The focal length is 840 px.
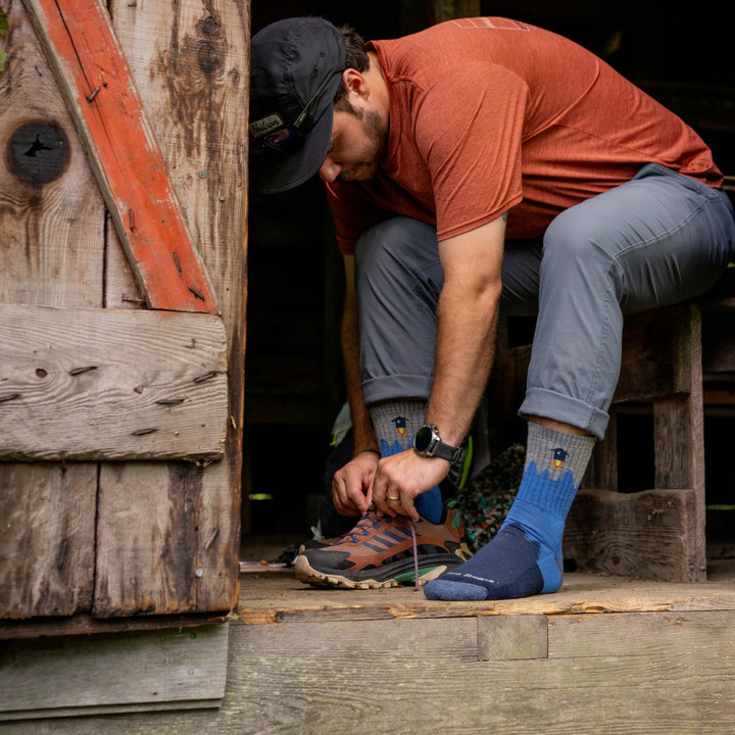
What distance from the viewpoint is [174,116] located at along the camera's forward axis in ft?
4.61

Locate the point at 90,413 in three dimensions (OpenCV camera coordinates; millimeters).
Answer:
(-429, 72, 1294)

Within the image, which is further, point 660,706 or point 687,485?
point 687,485

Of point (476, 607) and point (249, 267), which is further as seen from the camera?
point (249, 267)

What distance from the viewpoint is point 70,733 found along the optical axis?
52.2 inches

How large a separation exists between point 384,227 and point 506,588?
1.04 m

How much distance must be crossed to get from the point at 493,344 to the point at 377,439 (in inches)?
20.3

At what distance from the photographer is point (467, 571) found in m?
1.61

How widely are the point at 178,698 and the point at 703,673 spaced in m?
0.99

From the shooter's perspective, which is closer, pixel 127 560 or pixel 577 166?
pixel 127 560

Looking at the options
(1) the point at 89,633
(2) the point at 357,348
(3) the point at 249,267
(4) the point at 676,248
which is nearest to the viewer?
(1) the point at 89,633

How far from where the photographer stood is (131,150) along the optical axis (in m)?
1.36

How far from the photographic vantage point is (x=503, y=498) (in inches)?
103

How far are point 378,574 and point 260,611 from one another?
1.52ft

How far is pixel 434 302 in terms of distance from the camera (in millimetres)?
2201

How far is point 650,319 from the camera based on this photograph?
2.23 meters

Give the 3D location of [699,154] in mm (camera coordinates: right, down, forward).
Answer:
(880, -563, 2215)

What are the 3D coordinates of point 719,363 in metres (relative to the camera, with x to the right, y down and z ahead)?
(0.92, -0.01, 2.18)

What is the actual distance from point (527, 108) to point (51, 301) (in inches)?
47.0

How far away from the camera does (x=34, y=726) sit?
51.8 inches

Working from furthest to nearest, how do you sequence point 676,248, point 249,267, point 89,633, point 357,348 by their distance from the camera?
point 249,267 > point 357,348 > point 676,248 > point 89,633

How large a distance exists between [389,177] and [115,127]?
0.94 m

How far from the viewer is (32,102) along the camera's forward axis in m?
1.34
